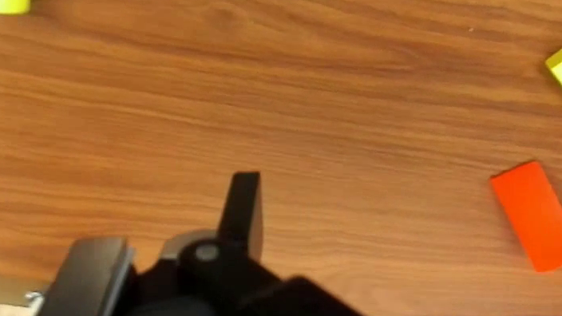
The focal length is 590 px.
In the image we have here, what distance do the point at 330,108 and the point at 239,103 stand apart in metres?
0.06

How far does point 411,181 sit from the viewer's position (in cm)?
36.8

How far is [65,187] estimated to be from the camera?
416 mm

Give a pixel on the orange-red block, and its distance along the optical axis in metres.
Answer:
(537, 215), 0.355 metres

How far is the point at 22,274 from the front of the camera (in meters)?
0.46

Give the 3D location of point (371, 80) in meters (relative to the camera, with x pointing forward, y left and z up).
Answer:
(0.342, -0.054, 0.046)

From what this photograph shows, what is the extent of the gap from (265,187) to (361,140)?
0.07 metres

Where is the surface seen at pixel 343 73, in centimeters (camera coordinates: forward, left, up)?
(34.3, -3.7, 5.0)

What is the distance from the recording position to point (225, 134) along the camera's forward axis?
0.38 meters

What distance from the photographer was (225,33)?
1.129ft

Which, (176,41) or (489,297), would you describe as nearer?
(176,41)

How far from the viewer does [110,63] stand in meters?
0.37

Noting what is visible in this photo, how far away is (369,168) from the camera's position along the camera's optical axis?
0.37 m

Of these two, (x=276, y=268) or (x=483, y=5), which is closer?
(x=483, y=5)

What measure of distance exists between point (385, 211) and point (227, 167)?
0.11 metres

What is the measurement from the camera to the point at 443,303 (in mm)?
407

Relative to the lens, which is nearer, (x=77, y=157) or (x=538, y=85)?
(x=538, y=85)

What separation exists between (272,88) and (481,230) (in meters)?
0.16
